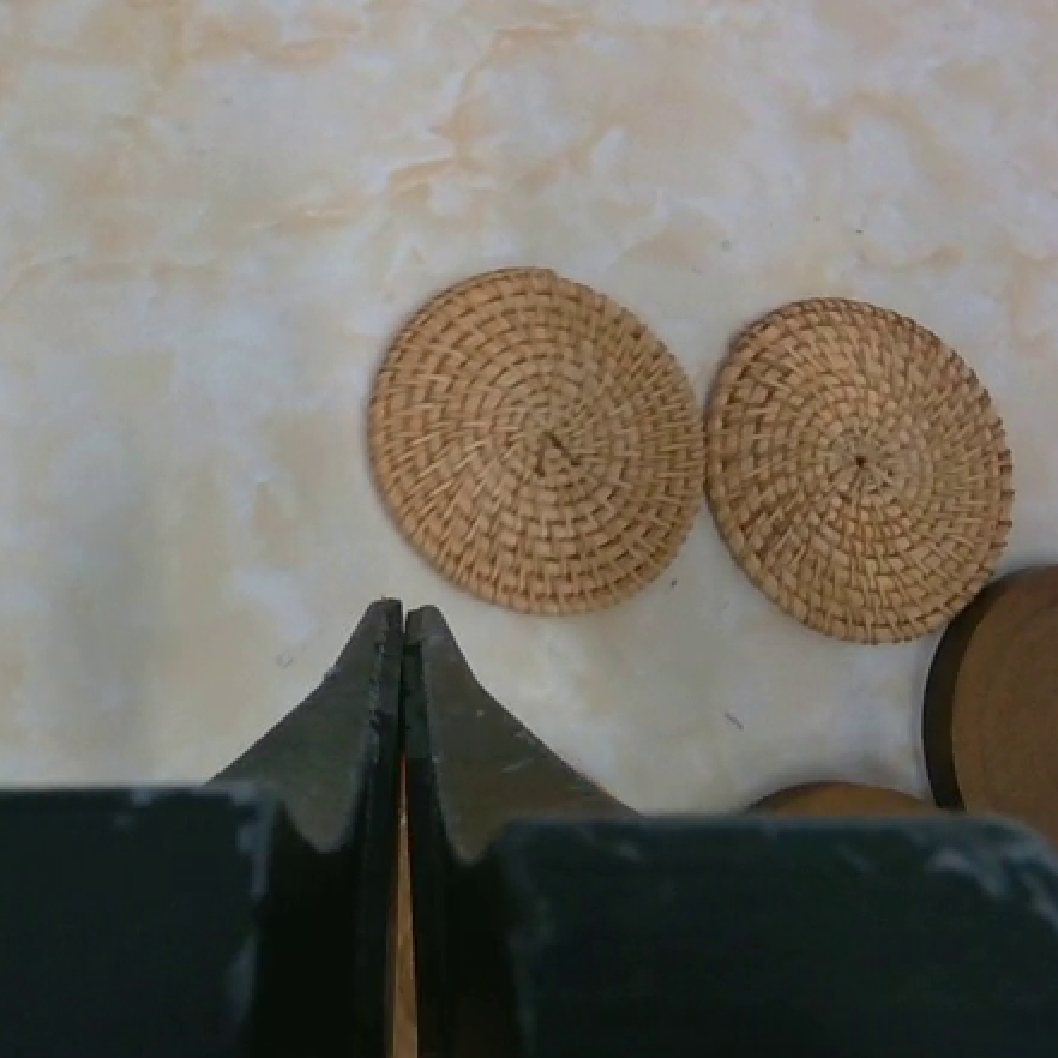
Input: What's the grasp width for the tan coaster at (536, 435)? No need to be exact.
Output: About 10 cm.
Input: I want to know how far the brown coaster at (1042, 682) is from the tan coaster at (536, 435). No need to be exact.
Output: About 17 cm.
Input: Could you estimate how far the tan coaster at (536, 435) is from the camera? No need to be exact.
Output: About 26 cm.
